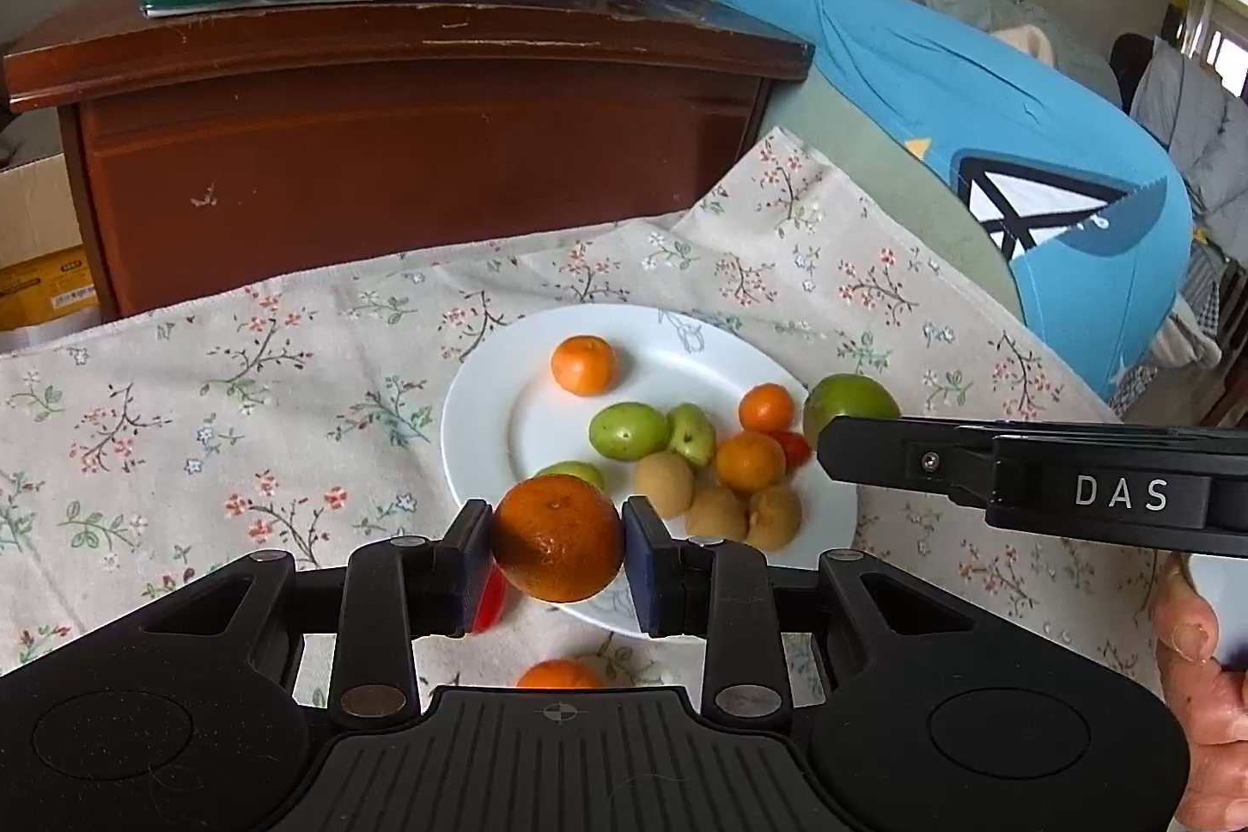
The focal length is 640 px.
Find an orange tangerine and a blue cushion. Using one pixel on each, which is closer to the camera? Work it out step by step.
Orange tangerine: pixel (559, 537), depth ≈ 13.8 cm
Blue cushion: pixel (1035, 169), depth ≈ 28.5 cm
Depths: 13.8 < 28.5
Closer: orange tangerine
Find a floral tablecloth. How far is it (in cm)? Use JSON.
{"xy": [218, 419], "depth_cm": 27.6}
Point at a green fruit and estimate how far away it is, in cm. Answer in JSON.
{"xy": [849, 405], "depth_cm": 18.0}
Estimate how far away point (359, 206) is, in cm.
34.5
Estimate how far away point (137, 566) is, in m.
0.212
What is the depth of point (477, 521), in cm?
13.4
